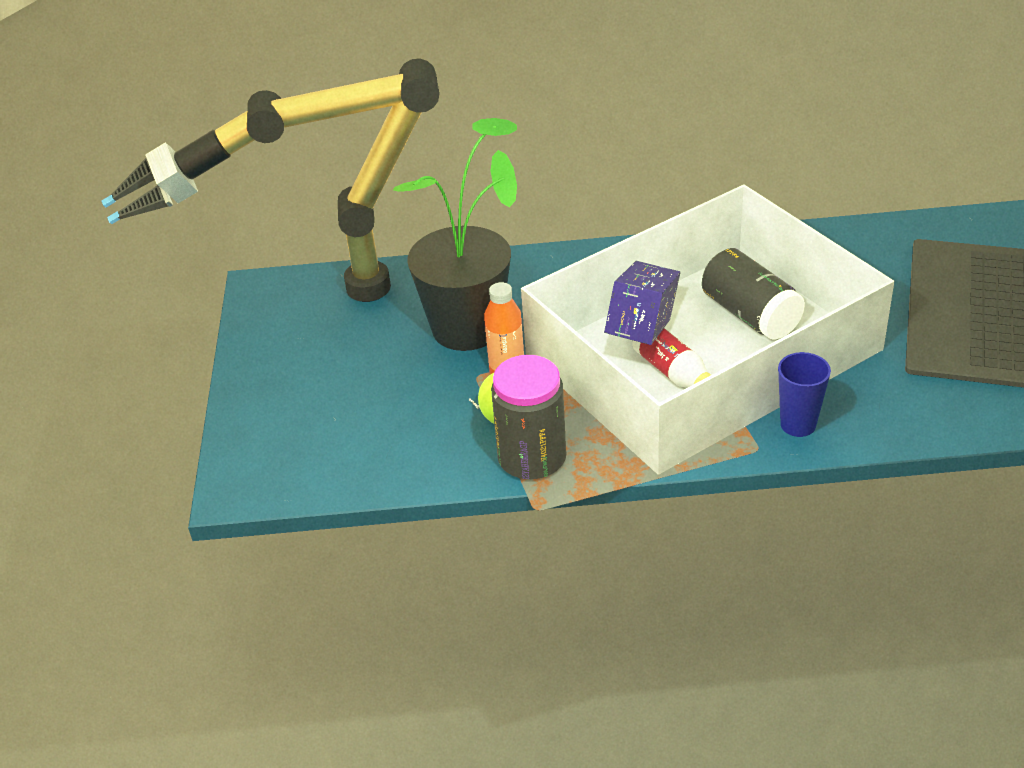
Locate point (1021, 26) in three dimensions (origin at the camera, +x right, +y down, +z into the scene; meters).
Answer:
(1.508, -1.058, 3.966)

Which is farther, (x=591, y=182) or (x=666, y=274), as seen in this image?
(x=591, y=182)

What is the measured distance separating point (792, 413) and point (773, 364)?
68 millimetres

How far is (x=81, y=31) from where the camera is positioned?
14.186 feet

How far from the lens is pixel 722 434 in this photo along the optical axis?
1.75 m

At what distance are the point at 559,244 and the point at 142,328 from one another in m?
1.41

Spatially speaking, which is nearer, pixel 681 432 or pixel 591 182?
pixel 681 432

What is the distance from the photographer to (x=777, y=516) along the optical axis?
8.485 ft

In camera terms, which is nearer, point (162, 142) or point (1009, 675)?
point (1009, 675)

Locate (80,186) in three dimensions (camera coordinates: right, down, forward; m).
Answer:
(-1.168, -0.535, 3.628)

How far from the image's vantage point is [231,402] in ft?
6.14

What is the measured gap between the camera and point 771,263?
6.559ft

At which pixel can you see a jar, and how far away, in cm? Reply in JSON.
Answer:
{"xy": [529, 416], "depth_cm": 164.3}

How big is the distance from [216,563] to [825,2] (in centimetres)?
268.0

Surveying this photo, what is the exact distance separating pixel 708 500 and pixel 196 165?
124.2cm

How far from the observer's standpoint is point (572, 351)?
1.78m

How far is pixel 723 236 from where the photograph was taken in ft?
6.61

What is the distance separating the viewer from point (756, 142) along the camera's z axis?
3.58m

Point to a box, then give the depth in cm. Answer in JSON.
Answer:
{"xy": [642, 302], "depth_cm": 175.6}
